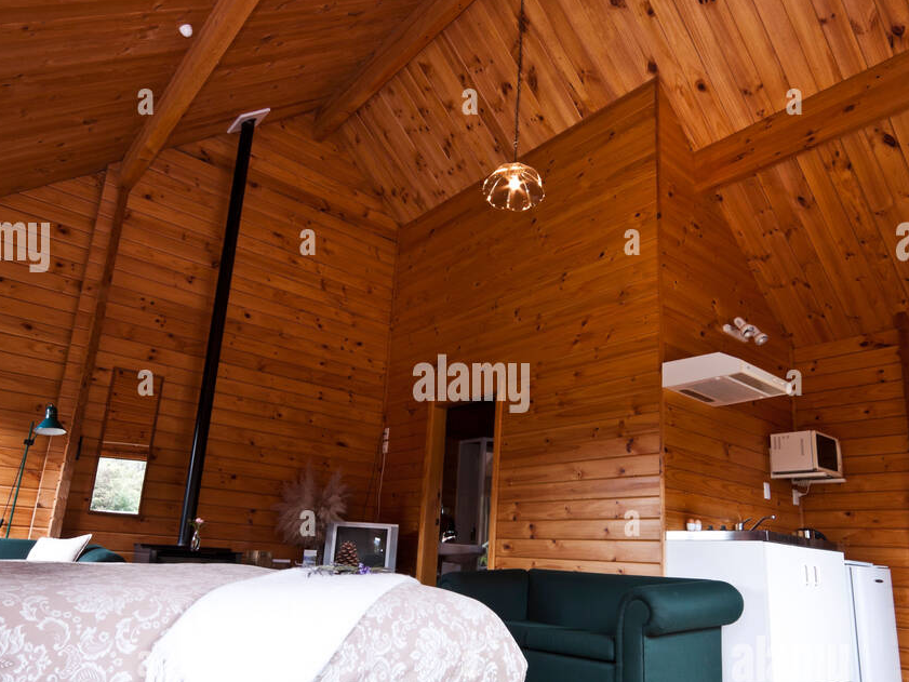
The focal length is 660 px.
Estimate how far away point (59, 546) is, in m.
3.609
